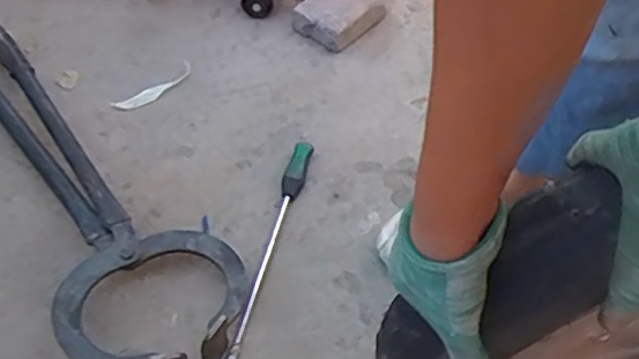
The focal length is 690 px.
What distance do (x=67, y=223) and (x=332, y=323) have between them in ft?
1.204

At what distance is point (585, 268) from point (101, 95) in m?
0.827

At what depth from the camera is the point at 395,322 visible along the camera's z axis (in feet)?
1.677

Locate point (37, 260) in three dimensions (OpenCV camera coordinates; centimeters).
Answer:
(-34.1, 9.9, 87.8)

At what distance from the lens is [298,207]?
0.940m

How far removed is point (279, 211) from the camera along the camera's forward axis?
0.940 metres

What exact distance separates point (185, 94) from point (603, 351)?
28.24 inches

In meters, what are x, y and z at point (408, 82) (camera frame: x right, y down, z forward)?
(0.141, -0.153, 1.082)

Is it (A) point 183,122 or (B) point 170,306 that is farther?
(A) point 183,122

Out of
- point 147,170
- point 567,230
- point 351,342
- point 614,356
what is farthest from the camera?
point 147,170

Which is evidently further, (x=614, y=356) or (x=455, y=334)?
(x=614, y=356)

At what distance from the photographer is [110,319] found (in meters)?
0.832

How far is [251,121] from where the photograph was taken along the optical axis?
1.047m

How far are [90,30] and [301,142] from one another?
416mm

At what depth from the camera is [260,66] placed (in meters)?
1.124

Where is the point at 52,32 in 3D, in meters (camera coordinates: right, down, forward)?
(-0.420, -0.232, 1.151)

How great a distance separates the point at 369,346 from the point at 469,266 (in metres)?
0.444

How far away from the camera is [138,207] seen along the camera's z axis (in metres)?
0.935

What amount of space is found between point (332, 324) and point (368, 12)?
570 millimetres

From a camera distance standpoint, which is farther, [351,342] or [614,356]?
[351,342]

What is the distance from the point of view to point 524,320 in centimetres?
43.6

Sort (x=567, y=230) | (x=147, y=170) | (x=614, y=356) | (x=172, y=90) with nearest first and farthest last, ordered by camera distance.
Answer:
(x=567, y=230) → (x=614, y=356) → (x=147, y=170) → (x=172, y=90)

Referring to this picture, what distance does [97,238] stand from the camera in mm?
857
